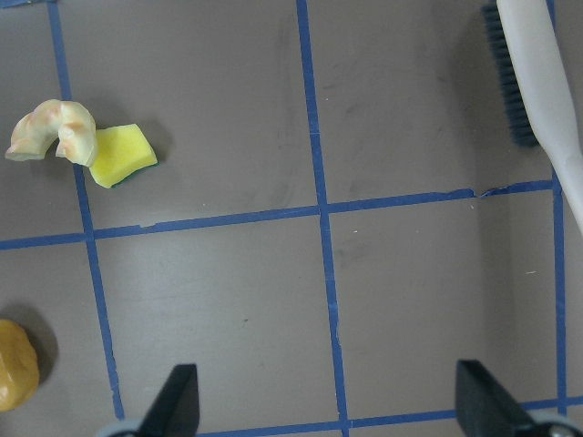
In the camera's view, which direction should the gripper travel to get farther from the flat yellow square, left or right?
A. left
B. right
B
To bring the flat yellow square to the middle of the view, should the viewport pan left or right?
A. right
B. left
B
